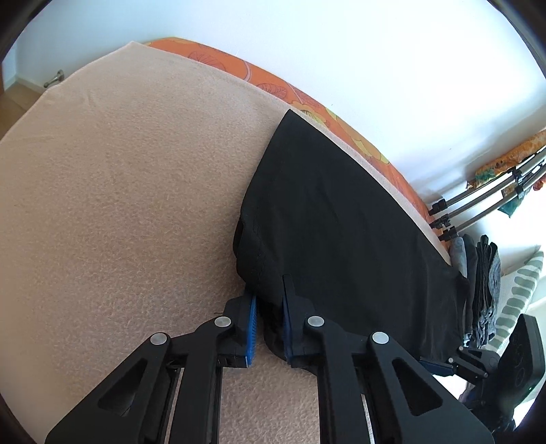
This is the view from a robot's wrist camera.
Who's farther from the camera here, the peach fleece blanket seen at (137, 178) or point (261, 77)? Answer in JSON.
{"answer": "point (261, 77)"}

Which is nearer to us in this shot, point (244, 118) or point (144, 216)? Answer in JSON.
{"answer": "point (144, 216)"}

